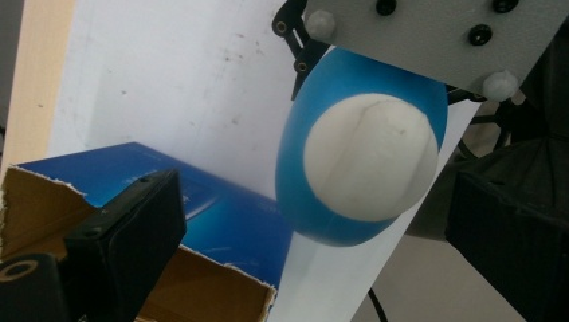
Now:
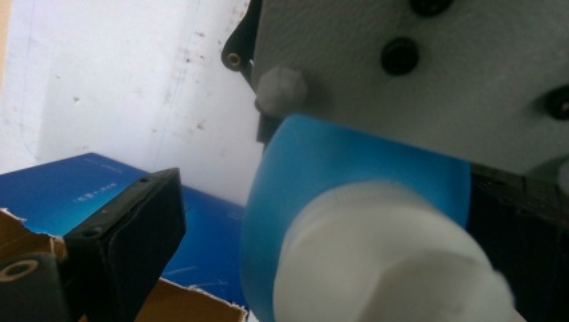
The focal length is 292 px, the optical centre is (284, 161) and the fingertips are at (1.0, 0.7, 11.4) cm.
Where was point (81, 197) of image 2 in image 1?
[128, 180]
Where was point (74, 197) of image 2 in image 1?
[122, 179]
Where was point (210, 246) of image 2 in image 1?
[241, 231]
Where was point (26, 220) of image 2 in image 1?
[86, 195]
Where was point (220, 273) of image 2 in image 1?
[252, 255]
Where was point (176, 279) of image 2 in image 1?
[213, 256]
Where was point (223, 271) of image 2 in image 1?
[254, 254]
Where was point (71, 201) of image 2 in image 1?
[121, 182]
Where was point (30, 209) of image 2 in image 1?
[88, 186]
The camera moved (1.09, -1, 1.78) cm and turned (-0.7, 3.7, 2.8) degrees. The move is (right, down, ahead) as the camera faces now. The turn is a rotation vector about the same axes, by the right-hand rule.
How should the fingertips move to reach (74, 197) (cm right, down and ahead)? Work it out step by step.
Match in image 1: (122, 179)
Lens distortion: small
With the camera's turn undone = (122, 179) rotated by (0.7, -3.7, -2.8) degrees = (98, 185)
Parallax in x = 98 - 74 = 24 px
Pixels from centre = 98 - 284 = -186 px
Depth = (focal length · move right - pixels from centre · move ahead) / parallax = (292 · 1.09 - (-186) · 1.78) / 24 = (318.28 - (-331.08)) / 24 = 649.36 / 24 = 27.1 cm
Right of the camera ≈ -19.8 cm
Down from the camera ≈ 3.4 cm
Offset = (right, down, depth) - fingertips = (-19.8, 3.4, 27.1) - (1.0, 0.7, 11.4) = (-20.8, 2.7, 15.7) cm
Is that point where the fingertips would close? no
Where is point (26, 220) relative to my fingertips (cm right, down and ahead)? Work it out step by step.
Match in image 1: (86, 195)
Lens distortion: small
With the camera's turn undone = (86, 195) rotated by (0.7, -3.7, -2.8) degrees = (59, 203)
Parallax in x = 59 - 26 = 33 px
Pixels from centre = 59 - 284 = -225 px
Depth = (focal length · move right - pixels from centre · move ahead) / parallax = (292 · 1.09 - (-225) · 1.78) / 33 = (318.28 - (-400.5)) / 33 = 718.78 / 33 = 21.8 cm
Right of the camera ≈ -19.5 cm
Down from the camera ≈ 4.5 cm
Offset = (right, down, depth) - fingertips = (-19.5, 4.5, 21.8) - (1.0, 0.7, 11.4) = (-20.5, 3.8, 10.4) cm
Is that point where the fingertips would close? no
